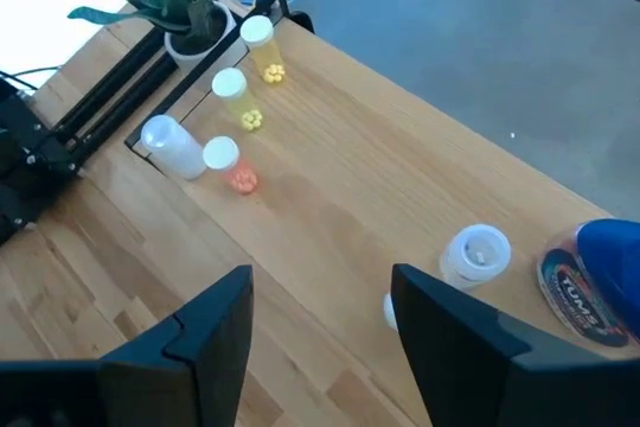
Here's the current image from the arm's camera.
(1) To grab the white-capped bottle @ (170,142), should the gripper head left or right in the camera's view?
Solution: left
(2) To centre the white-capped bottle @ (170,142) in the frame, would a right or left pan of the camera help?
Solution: left
